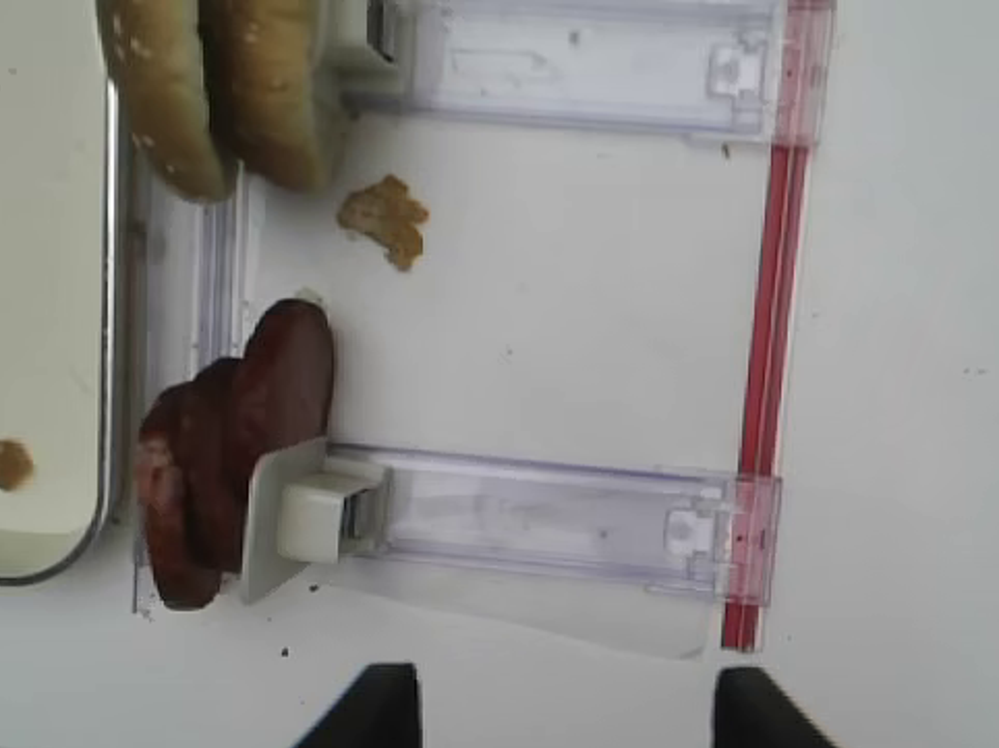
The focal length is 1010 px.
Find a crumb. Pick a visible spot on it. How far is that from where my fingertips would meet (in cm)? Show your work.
Where the fingertips would meet: pixel (567, 745), depth ≈ 11.9 cm
Crumb: pixel (382, 212), depth ≈ 29.5 cm
Ahead = object depth - fingertip depth = 29.5 - 11.9 = 17.6 cm
Right of the fingertips ≈ -5.4 cm
Down from the fingertips ≈ -10.7 cm
Total distance = √(ahead² + right² + down²) = √(17.6² + (-5.4)² + (-10.7)²) = 21.3 cm
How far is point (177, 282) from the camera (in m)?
0.30
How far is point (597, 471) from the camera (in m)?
0.30
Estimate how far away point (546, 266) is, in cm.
29.5
